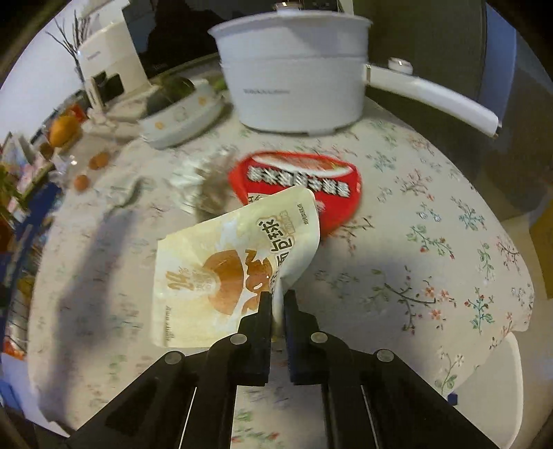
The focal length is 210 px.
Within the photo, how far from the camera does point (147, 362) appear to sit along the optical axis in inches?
5.38

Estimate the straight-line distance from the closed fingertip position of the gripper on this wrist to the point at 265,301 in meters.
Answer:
0.026

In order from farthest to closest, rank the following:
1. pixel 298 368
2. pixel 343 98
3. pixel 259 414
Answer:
pixel 343 98, pixel 259 414, pixel 298 368

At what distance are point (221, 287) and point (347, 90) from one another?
0.271 meters

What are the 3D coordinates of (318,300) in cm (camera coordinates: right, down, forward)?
(3.0, 4.2, 15.1)

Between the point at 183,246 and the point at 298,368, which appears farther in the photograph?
the point at 183,246

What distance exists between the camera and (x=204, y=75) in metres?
0.358

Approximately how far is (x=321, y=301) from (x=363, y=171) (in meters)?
0.155

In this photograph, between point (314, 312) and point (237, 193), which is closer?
point (314, 312)

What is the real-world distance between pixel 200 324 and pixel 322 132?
0.899ft

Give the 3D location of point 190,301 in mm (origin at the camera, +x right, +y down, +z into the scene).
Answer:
(-66, 44, 147)

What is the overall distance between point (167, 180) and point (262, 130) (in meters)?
0.159

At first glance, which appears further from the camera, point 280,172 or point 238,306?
point 280,172

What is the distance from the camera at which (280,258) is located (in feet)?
0.423

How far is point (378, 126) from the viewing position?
273mm

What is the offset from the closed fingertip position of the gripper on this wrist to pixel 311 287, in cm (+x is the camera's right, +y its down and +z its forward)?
(2.4, -0.3, 2.8)

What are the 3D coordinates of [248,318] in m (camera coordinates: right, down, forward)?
(-0.013, 0.035, 0.093)

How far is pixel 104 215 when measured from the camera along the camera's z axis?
255 millimetres

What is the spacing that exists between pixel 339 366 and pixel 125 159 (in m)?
0.503

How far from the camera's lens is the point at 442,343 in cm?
11.3

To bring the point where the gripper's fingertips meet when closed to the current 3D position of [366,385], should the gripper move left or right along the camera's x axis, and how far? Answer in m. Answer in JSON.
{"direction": "right", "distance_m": 0.032}

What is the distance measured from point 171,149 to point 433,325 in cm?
42.1

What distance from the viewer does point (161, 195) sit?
0.248 meters

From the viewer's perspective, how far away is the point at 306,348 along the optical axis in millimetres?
74

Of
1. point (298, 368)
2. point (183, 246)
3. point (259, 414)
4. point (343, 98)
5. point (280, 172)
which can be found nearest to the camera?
point (298, 368)

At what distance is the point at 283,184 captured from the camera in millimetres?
175

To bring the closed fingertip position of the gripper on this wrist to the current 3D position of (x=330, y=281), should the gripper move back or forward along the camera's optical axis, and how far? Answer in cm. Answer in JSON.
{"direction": "forward", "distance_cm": 2.8}
